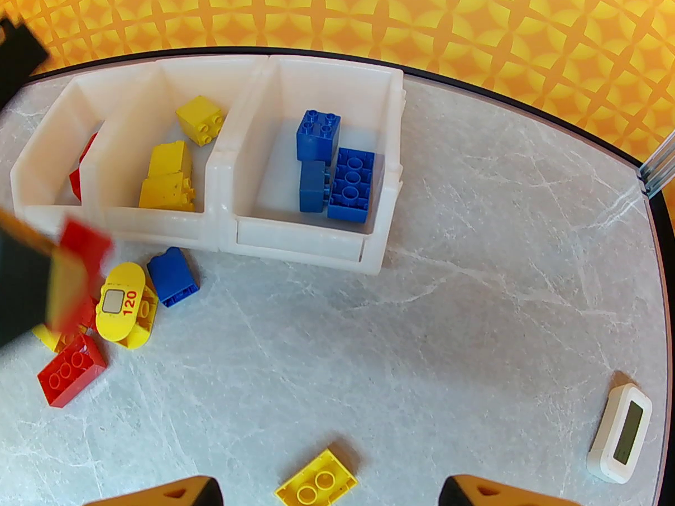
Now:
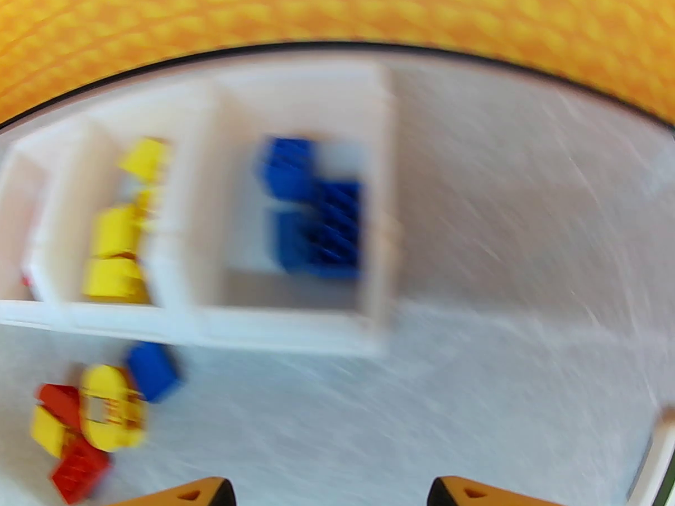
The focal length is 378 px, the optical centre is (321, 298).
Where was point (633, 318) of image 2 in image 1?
[585, 293]
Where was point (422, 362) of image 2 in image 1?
[407, 293]
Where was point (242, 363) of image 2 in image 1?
[255, 278]
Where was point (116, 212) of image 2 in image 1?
[166, 145]
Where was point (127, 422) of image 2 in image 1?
[137, 318]
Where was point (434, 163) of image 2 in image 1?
[426, 154]
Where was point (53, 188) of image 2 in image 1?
[118, 112]
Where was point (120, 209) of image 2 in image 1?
[170, 144]
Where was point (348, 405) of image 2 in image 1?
[343, 320]
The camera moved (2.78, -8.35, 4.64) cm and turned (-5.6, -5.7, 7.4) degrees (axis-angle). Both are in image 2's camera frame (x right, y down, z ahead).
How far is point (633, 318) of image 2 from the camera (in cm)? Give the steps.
Match in image 1: (585, 293)
Lens distortion: too large to triangulate
Estimated depth ~ 22.0 cm
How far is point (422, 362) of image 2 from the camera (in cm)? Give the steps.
Match in image 1: (407, 293)
Lens distortion: small
With the camera's turn undone = (407, 293) rotated by (5.6, 5.7, -7.4) degrees = (444, 241)
Disparity in y = 241 - 362 = -121 px
Pixels from centre = 241 - 298 = -57 px
Depth = (focal length * move down - pixels from centre * move ahead) / disparity = (378 * (-8.35) - (-57) * 4.64) / (-121) = (-3156.3 - (-264.48)) / (-121) = -2891.82 / (-121) = 23.9 cm
